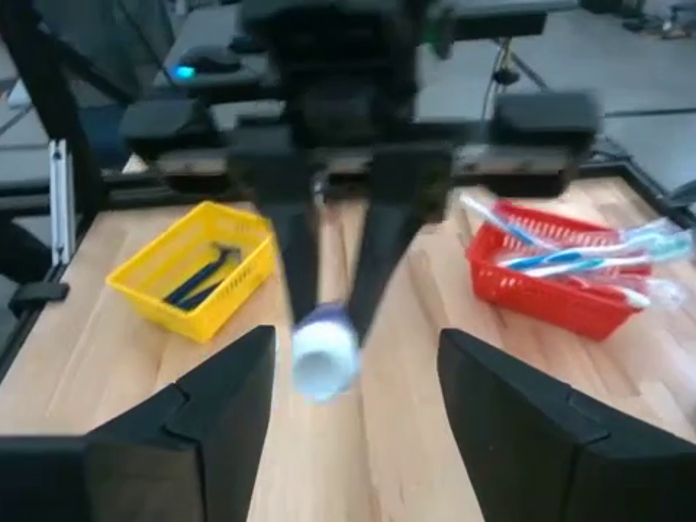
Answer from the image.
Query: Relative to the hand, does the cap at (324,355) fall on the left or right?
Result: left
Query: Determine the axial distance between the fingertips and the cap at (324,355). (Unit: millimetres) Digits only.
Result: 12
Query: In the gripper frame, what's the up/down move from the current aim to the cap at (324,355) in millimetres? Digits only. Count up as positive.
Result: -10
